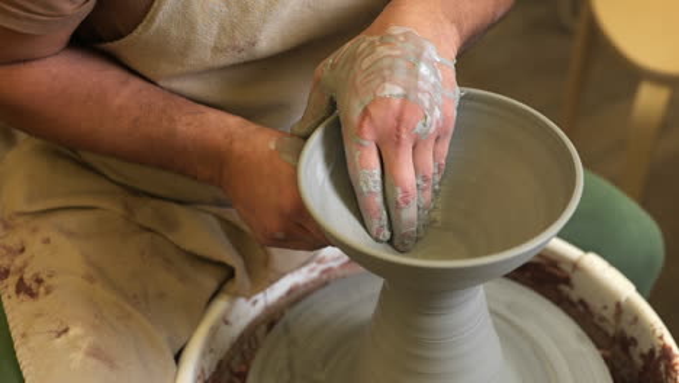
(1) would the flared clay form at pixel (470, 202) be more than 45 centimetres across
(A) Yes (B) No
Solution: (B)
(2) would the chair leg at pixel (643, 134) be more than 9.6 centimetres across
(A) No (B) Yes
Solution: (A)
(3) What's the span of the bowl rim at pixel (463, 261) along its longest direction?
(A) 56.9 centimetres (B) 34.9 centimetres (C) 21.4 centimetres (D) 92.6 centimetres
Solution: (C)
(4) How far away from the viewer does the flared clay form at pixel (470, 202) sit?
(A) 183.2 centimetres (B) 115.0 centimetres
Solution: (B)
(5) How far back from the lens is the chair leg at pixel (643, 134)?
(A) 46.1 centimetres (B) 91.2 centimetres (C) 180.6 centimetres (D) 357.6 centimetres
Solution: (C)
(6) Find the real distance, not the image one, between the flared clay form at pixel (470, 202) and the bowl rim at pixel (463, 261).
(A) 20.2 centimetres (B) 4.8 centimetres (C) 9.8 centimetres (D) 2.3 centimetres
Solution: (A)
